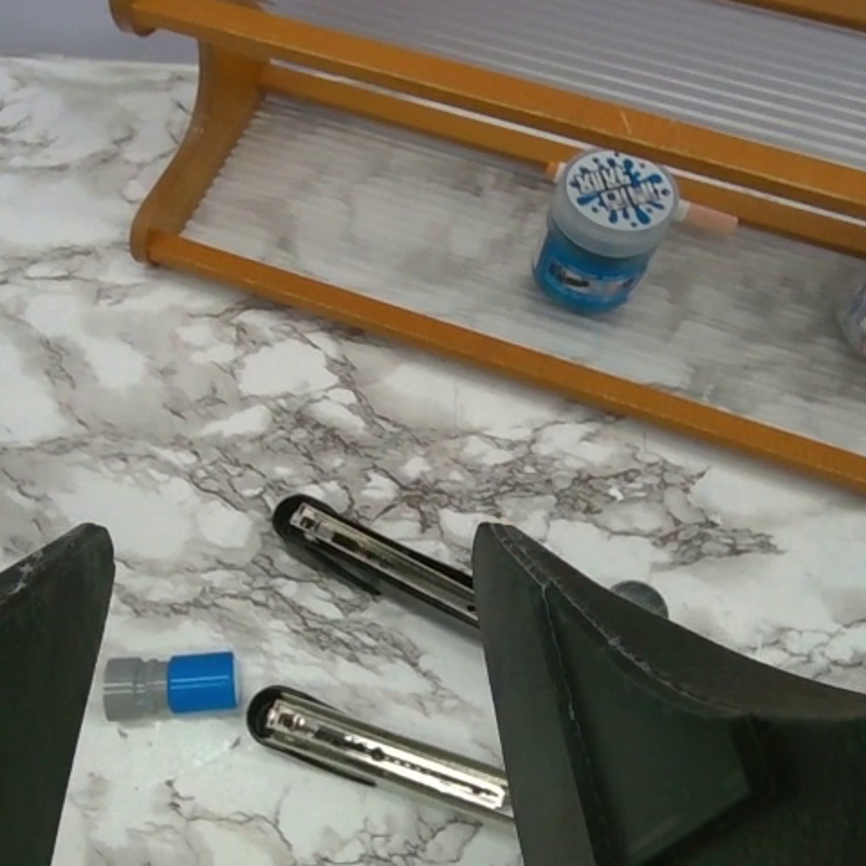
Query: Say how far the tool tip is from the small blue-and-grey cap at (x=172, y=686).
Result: 24.2cm
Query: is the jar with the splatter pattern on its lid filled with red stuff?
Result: no, it's blue
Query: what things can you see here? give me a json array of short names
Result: ["rack", "jar", "two long dark objects with metal strips", "small two-tone cylinder", "marbled surface", "gripper fingers"]
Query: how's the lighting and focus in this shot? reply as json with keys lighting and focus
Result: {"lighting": "bright enough to see everything clearly", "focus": "slightly soft"}
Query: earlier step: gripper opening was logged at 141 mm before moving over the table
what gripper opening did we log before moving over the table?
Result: 141 mm
